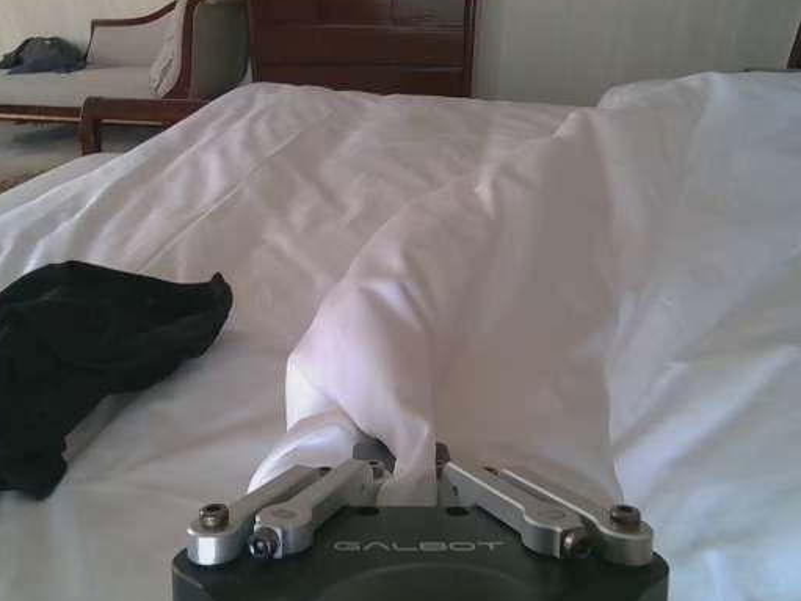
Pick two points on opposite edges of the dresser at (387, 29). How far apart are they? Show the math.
Actual span ≈ 112.1 cm
Endpoints: (249, 24), (473, 33)
Apparent span = √((473 - 249)² + (33 - 24)²) = 224 px
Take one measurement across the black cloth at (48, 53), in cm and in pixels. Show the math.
Actual span ≈ 47.0 cm
Endpoints: (1, 56), (80, 52)
Apparent span = √((80 - 1)² + (56 - 52)²) = 79 px
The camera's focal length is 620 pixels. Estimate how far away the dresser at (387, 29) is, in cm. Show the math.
Depth = focal length × actual span / apparent span = 620 × 112.1 / 224 = 310.3 cm
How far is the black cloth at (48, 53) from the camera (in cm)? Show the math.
Depth = focal length × actual span / apparent span = 620 × 47.0 / 79 = 368.9 cm
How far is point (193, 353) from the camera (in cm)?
58.4
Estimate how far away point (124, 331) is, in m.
0.547
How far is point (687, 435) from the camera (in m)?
0.412
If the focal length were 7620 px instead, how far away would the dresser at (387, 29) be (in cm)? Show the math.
Depth = focal length × actual span / apparent span = 7620 × 112.1 / 224 = 3813.4 cm
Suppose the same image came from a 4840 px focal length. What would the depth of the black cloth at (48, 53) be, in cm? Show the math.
Depth = focal length × actual span / apparent span = 4840 × 47.0 / 79 = 2879.5 cm
